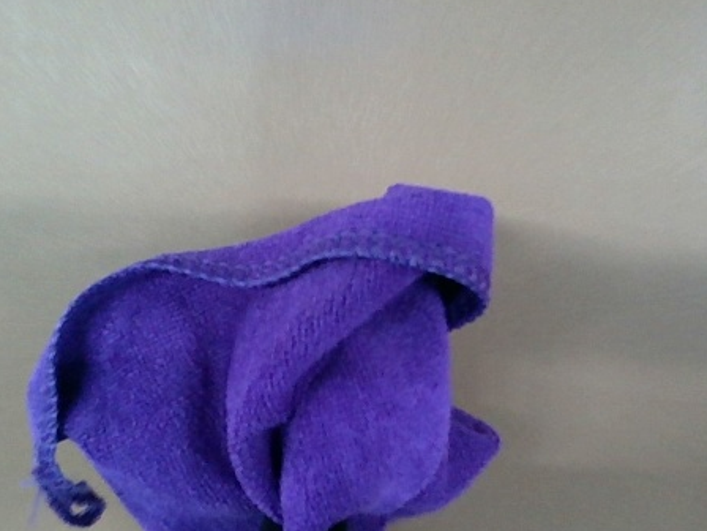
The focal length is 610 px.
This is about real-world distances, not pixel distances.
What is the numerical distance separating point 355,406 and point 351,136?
97 mm

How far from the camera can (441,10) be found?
0.622ft

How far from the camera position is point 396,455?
130 mm

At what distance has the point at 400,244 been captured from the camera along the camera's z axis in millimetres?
130

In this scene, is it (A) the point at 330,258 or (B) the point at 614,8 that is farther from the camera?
(B) the point at 614,8

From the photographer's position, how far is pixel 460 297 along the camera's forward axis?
144 mm

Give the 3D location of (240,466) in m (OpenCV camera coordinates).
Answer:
(-0.025, 0.044, 0.130)

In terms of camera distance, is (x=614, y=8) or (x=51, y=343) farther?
(x=614, y=8)

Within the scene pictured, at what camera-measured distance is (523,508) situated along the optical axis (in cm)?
21.0

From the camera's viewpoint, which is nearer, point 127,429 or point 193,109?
point 127,429

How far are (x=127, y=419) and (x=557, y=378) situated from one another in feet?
0.448

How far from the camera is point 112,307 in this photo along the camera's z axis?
0.488 ft

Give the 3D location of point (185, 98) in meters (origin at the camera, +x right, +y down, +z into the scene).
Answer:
(-0.054, -0.053, 0.199)

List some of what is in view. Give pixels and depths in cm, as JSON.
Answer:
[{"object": "cloth", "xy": [299, 405], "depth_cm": 13.1}]

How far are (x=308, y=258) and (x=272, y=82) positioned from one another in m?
0.085

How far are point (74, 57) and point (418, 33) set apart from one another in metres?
0.110

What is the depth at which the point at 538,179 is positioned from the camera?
194mm

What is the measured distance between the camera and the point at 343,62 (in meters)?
0.194
